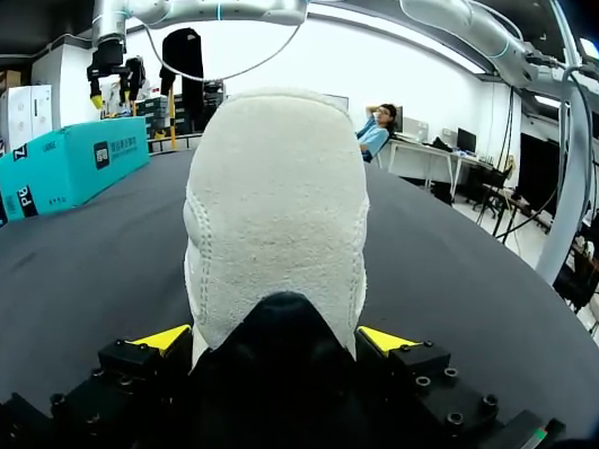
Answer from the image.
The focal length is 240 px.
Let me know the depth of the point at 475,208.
The camera is 315.9 centimetres from the point at 475,208.
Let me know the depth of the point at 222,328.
The camera is 8.4 centimetres from the point at 222,328.
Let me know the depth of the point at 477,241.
The camera is 26.1 centimetres from the point at 477,241.
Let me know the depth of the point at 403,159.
The camera is 351.2 centimetres from the point at 403,159.
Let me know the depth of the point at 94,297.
The camera is 12.6 centimetres from the point at 94,297.
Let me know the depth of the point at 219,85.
The camera is 230.5 centimetres from the point at 219,85.
